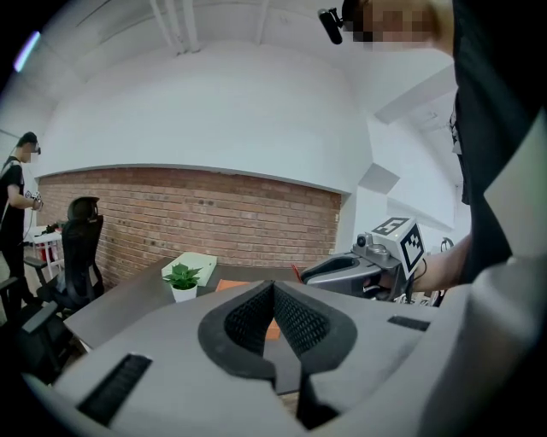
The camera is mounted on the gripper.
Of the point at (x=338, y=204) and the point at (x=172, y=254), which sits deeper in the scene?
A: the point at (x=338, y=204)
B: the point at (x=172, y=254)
A
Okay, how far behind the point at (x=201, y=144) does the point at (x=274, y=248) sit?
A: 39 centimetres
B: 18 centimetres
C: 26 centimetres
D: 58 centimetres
C
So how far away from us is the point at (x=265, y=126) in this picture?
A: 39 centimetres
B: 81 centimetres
B
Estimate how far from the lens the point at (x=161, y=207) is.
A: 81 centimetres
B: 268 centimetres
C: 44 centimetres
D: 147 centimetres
A
